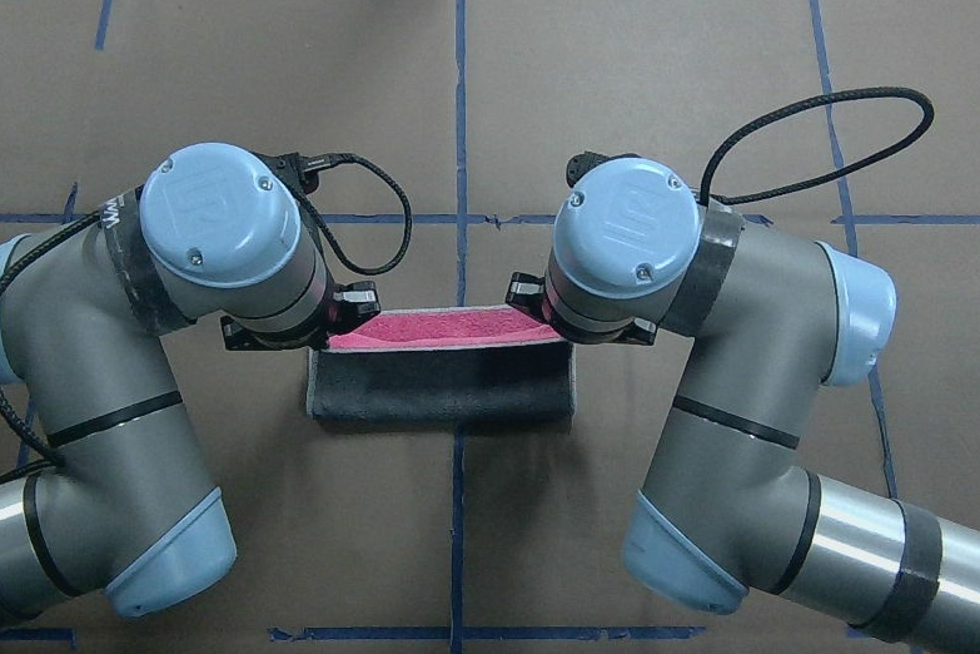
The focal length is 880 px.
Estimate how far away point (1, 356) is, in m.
0.479
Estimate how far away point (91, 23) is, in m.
0.979
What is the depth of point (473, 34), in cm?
97.8
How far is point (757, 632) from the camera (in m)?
0.758
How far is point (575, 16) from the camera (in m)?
0.985
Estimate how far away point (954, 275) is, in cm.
88.4
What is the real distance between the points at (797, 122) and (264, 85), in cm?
57.7
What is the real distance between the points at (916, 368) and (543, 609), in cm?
42.7
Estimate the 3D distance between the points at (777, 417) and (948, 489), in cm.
42.2
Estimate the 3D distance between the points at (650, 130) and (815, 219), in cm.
19.4
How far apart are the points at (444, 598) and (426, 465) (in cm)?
11.8
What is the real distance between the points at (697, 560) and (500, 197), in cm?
50.6
